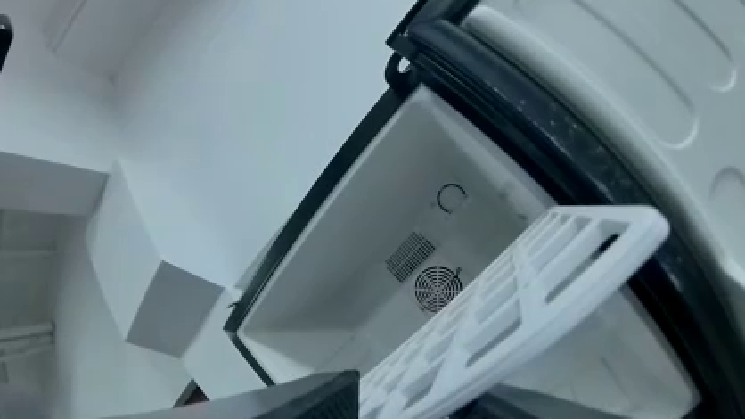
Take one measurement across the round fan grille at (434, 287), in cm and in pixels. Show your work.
True size ≈ 7.6 cm
Edges: (415, 297), (457, 277)
Size in the image = sqrt((457 - 415)^2 + (297 - 277)^2) = 47 px
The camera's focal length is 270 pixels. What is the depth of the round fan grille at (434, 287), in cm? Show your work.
Distance from the camera = focal length * true size / size in the image = 270 * 7.6 / 47 = 43.7 cm
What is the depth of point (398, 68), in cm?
19.2
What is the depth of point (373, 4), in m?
0.68
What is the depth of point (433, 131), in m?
0.25
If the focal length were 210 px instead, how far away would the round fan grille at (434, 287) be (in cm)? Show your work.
Distance from the camera = focal length * true size / size in the image = 210 * 7.6 / 47 = 34.0 cm
